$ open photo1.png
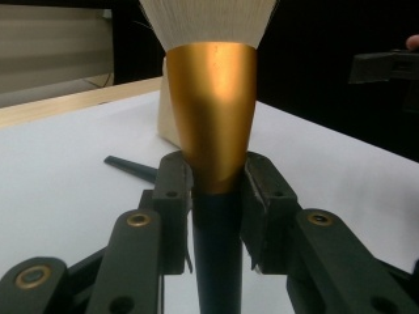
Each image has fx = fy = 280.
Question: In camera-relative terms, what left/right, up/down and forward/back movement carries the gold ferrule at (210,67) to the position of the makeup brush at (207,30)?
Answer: left 0.1 cm, up 0.9 cm, back 0.2 cm

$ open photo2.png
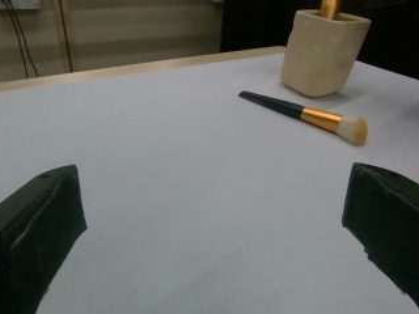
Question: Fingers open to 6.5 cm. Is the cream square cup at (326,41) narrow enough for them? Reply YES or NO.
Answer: NO

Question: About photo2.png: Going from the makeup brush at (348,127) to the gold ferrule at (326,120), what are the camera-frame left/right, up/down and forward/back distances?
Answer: left 1.7 cm, up 1.0 cm, forward 1.8 cm

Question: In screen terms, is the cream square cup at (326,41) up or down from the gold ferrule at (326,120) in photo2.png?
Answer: up

